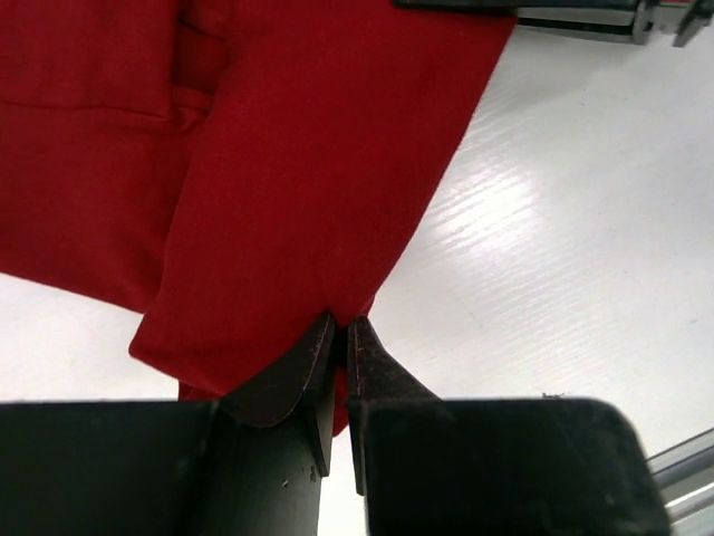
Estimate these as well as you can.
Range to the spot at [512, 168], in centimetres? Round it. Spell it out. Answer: Twenty centimetres
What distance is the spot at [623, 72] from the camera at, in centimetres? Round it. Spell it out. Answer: Nineteen centimetres
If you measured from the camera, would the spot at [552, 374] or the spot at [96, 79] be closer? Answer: The spot at [96, 79]
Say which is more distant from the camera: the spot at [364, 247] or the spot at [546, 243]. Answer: The spot at [546, 243]
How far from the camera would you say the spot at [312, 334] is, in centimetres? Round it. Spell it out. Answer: Twelve centimetres
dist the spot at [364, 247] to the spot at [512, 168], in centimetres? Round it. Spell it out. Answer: Eight centimetres
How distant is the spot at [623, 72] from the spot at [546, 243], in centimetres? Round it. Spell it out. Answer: Eight centimetres
